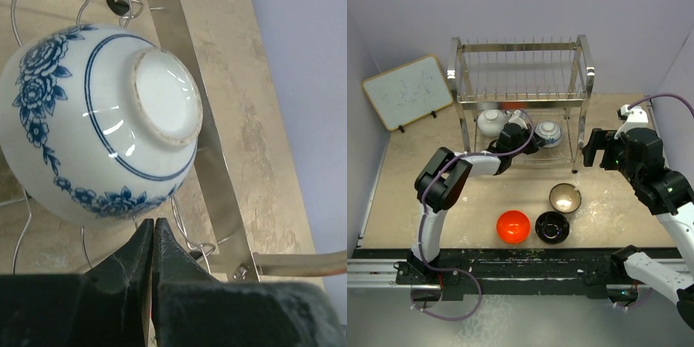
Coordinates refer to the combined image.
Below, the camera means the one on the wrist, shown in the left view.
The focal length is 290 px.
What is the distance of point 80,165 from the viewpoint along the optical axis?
0.121 meters

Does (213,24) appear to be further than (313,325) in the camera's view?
Yes

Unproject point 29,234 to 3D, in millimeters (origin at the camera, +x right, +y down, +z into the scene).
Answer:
(-91, 38, 179)

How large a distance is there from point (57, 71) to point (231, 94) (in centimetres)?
33.2

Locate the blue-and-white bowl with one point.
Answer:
(101, 122)

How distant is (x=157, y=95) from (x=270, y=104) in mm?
434

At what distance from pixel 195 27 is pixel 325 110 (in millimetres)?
314

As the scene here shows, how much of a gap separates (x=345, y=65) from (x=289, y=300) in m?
0.598

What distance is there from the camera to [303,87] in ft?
1.822

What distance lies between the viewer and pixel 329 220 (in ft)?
1.863

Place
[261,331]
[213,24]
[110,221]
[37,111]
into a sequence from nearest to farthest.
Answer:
[261,331]
[37,111]
[110,221]
[213,24]

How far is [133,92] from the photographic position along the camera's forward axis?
120mm

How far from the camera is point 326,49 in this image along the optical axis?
52.3 centimetres

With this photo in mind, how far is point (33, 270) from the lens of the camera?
17.7 cm

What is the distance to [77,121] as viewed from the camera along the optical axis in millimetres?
116

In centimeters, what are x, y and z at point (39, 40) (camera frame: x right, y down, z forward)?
(-6.4, -6.4, 13.7)

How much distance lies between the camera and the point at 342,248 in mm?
562

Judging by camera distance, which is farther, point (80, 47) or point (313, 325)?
point (80, 47)
